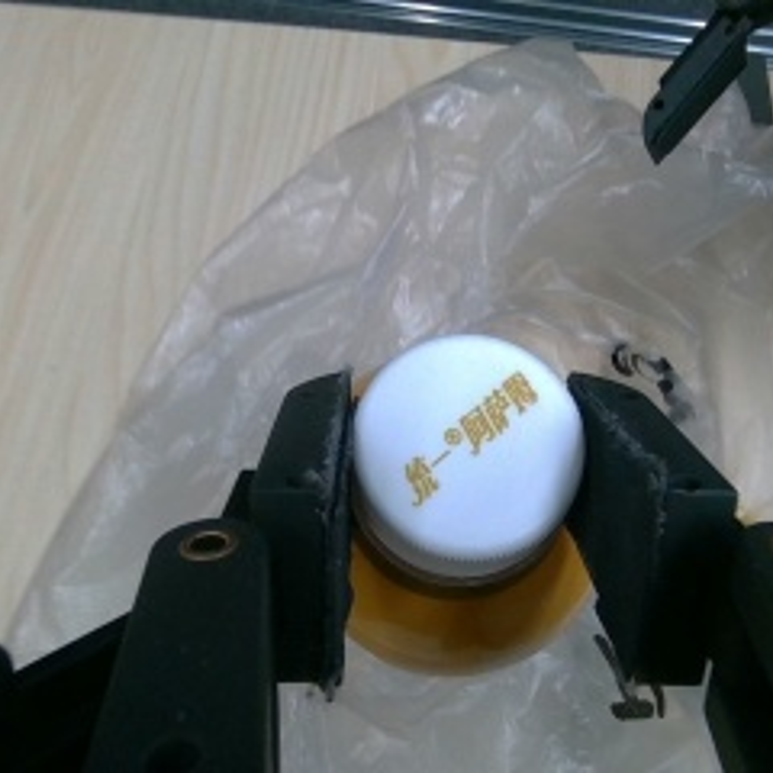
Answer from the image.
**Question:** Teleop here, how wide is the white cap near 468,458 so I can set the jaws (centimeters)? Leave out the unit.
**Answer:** 3.0

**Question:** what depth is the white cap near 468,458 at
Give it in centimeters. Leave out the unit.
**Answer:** 9.1

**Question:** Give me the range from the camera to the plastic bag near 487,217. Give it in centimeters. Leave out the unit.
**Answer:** 23.3

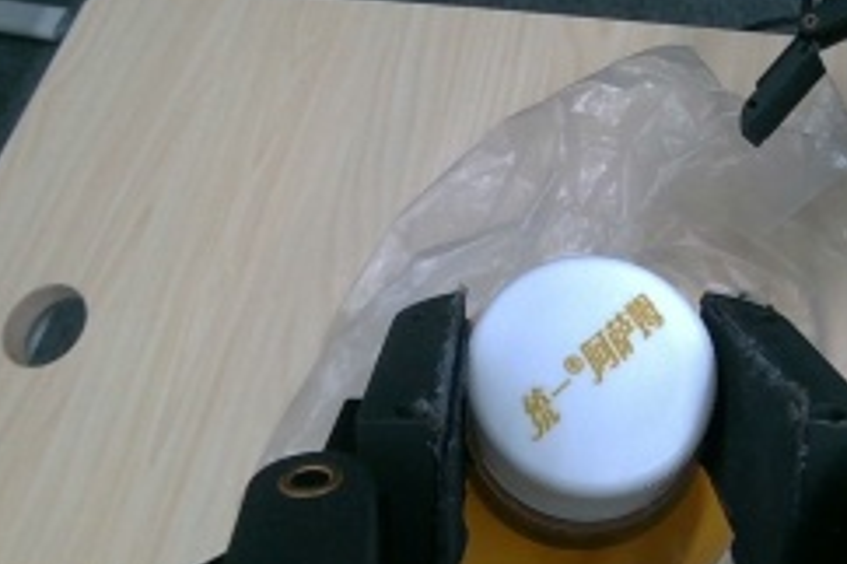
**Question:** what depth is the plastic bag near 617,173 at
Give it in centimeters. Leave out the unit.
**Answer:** 32.1

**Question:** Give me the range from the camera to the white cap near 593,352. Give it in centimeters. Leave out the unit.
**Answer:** 9.1

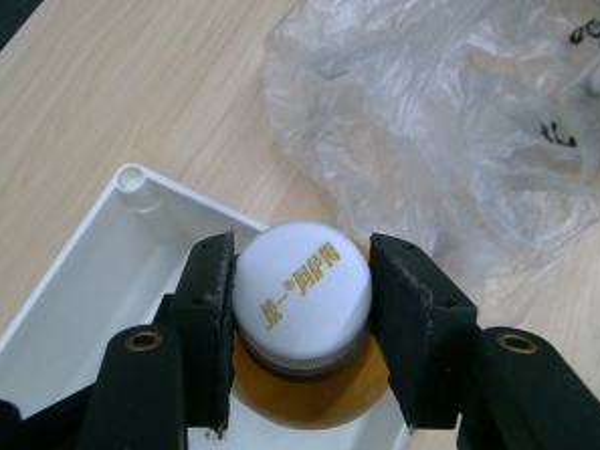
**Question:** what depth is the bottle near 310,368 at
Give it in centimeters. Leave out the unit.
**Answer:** 9.1

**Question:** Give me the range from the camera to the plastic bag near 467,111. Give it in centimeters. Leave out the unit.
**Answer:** 24.7

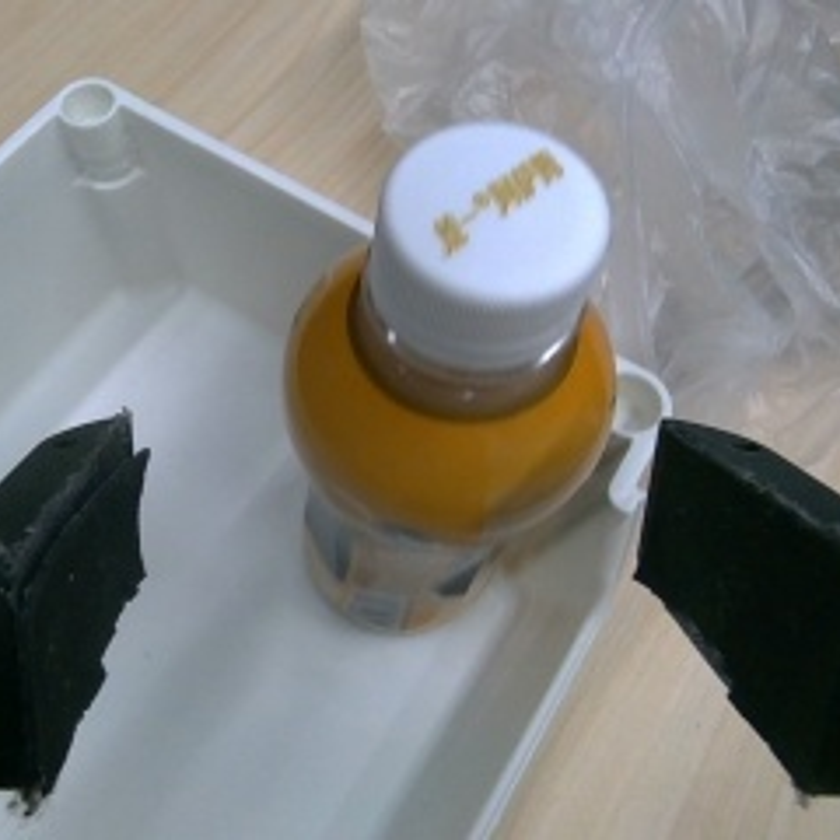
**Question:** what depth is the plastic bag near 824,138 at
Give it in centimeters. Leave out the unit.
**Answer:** 23.2

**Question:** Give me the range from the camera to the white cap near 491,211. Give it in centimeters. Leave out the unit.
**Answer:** 9.5

